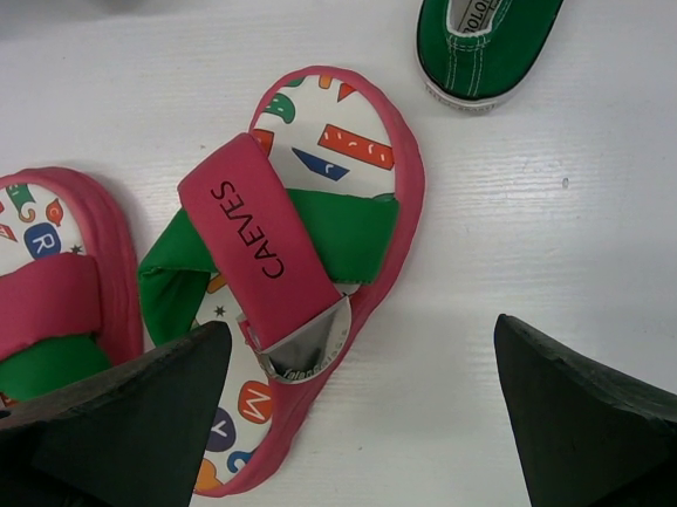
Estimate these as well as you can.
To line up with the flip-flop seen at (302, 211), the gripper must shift left.
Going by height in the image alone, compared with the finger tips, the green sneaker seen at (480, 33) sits higher.
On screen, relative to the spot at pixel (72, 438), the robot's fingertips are higher.
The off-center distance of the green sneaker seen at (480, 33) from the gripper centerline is 1.9 inches to the right.
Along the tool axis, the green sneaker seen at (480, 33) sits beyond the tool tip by 4.5 inches.
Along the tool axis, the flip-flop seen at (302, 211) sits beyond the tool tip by 3.0 inches.
